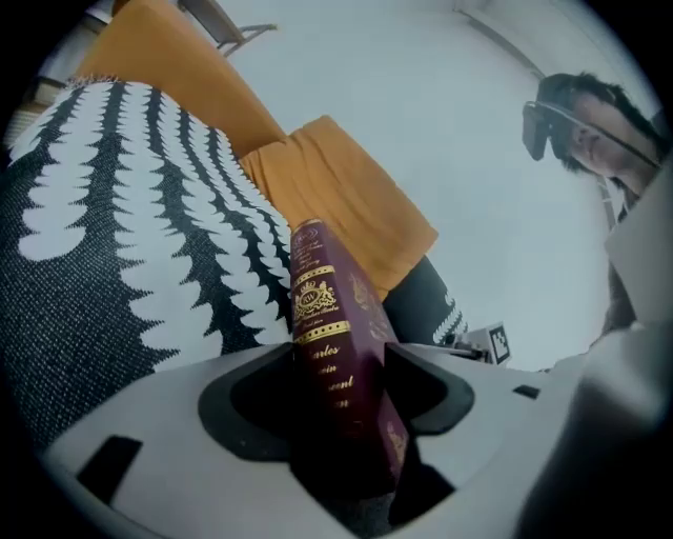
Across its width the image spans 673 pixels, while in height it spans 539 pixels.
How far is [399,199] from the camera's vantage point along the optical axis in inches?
15.82

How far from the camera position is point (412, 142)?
0.568 metres

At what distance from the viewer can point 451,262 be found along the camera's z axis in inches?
29.06

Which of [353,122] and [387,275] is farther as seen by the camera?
[353,122]

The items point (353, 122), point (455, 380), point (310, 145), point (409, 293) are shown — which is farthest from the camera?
point (353, 122)

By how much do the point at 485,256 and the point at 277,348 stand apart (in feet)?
3.556

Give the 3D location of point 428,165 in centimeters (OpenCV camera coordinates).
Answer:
(40.5, -46.5, 58.5)

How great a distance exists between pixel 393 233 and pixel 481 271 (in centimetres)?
77.8

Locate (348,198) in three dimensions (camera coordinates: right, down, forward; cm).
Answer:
(2.3, -16.4, 35.0)

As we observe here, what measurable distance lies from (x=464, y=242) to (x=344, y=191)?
2.415 ft

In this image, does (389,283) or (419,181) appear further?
(419,181)

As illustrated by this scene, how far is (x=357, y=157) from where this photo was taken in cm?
36.3

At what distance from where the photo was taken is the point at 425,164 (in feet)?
1.923

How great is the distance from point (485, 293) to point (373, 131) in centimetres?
105.1

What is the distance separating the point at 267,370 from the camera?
6.1 centimetres

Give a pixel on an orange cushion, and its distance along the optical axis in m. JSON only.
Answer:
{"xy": [348, 200], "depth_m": 0.349}

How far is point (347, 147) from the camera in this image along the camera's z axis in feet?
1.169

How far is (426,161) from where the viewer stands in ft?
1.910
